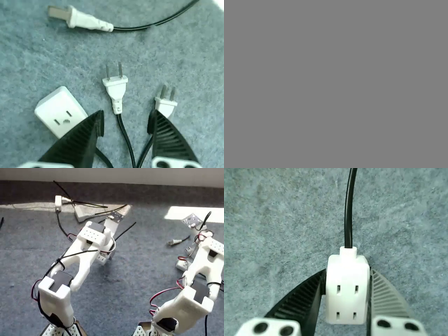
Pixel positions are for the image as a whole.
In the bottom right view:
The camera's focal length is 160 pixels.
Input: What does the outlet socket at (347, 288) measure lengthwise?
Output: roughly 56 mm
Input: Does the width of the outlet socket at (347, 288) exceed 17 mm? (yes/no)
Output: yes
Input: What's the depth to the outlet socket at (347, 288)?
Output: roughly 110 mm
